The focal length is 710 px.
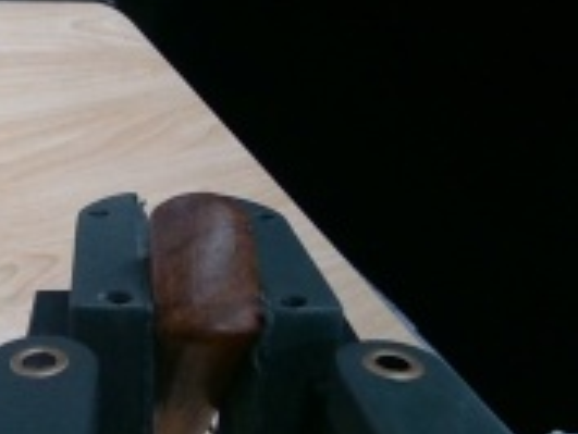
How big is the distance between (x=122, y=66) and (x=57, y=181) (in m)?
0.162

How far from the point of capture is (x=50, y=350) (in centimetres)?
7.3

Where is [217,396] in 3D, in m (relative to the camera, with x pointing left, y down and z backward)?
(0.009, 0.024, -0.093)

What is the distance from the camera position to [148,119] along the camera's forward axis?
1.656 ft

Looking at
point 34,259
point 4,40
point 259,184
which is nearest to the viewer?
point 34,259

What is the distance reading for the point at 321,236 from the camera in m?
0.532

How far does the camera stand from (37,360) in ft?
0.239

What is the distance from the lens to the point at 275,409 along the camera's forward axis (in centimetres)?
8.6

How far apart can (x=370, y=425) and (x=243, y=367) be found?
23mm

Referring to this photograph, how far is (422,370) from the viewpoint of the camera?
8.0 cm

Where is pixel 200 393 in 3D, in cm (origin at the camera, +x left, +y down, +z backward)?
(1.1, 2.3, -9.0)

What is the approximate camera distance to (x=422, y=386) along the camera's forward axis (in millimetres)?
77

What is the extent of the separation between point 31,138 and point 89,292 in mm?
362

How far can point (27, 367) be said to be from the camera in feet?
0.233

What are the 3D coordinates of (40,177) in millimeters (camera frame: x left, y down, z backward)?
(143, -24, -395)

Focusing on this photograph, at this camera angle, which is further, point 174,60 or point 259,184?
point 174,60

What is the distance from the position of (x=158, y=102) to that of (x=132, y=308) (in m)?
0.466

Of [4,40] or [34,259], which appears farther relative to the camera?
[4,40]

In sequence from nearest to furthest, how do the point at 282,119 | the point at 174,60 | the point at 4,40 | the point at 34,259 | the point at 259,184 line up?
1. the point at 34,259
2. the point at 4,40
3. the point at 259,184
4. the point at 282,119
5. the point at 174,60

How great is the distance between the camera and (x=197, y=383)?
0.292 feet

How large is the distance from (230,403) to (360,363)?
0.021 metres
